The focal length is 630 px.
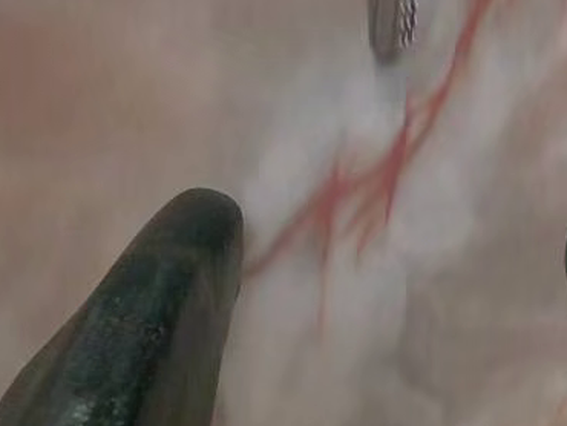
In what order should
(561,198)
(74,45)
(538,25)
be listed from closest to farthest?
(74,45), (538,25), (561,198)

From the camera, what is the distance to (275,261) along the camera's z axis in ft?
0.450

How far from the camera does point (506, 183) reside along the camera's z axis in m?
0.174

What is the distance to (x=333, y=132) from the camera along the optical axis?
136mm

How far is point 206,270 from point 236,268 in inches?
1.07

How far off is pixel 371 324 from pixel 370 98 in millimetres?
58

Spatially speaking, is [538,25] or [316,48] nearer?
[316,48]

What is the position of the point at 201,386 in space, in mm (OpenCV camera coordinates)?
(-10, 22, 80)

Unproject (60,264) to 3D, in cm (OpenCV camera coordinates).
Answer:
(-3.8, 0.9, 11.3)

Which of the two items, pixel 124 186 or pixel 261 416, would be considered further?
pixel 261 416

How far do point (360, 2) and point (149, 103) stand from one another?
0.050 m

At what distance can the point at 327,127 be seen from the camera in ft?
0.443

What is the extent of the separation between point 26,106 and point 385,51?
7.4cm

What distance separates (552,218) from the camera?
0.192 meters

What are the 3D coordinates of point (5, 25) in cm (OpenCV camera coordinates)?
(-4.2, -2.9, 9.9)

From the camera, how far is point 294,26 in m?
0.124

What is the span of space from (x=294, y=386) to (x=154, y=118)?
7.3cm

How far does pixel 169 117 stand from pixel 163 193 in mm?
14

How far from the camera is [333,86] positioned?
0.133 m

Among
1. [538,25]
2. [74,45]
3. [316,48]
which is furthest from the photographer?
[538,25]

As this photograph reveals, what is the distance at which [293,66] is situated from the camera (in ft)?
0.414

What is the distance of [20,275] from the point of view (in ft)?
0.363

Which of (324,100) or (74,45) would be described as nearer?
(74,45)
